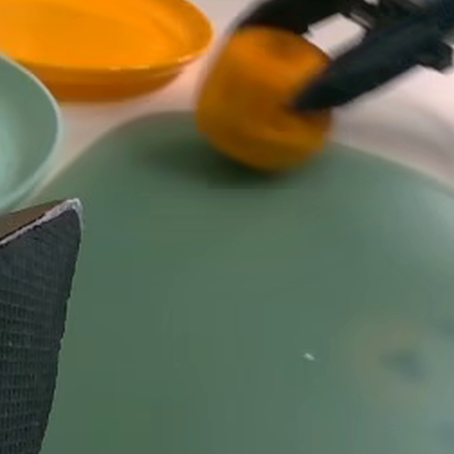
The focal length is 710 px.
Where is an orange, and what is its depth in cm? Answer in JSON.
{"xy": [262, 65], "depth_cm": 31.5}
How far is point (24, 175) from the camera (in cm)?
27.8
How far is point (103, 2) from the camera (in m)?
0.51
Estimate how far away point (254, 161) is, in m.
0.33
